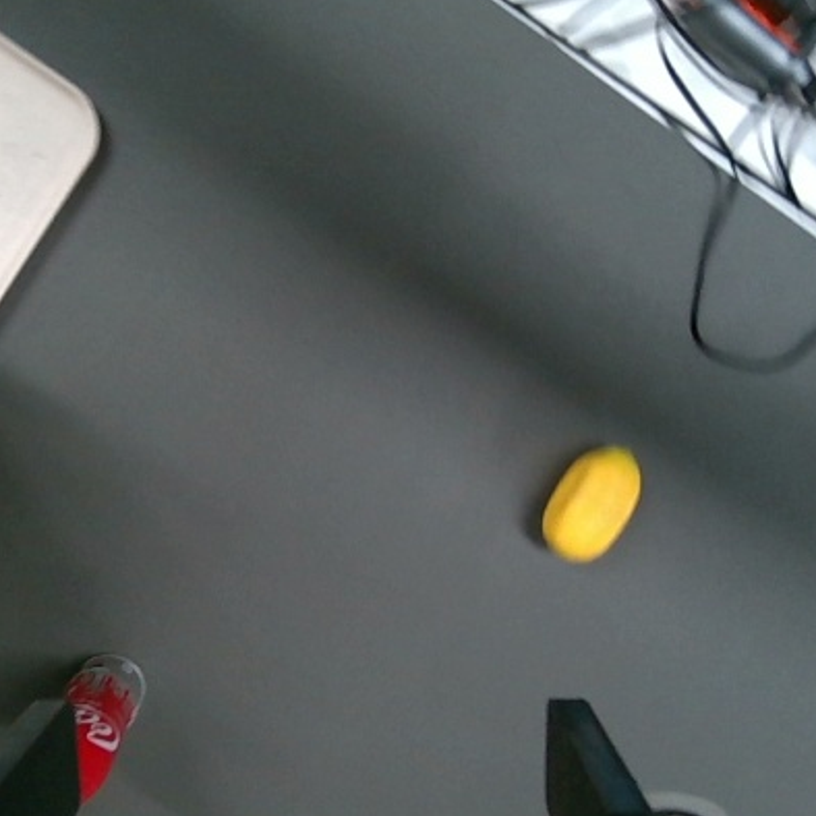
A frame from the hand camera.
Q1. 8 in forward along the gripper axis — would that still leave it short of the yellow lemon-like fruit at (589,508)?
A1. Yes.

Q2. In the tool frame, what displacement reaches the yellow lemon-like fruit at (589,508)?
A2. Go 172 mm to the right, 45 mm down and 401 mm forward.

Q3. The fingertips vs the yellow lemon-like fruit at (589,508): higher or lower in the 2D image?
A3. The fingertips are lower in the 2D image.

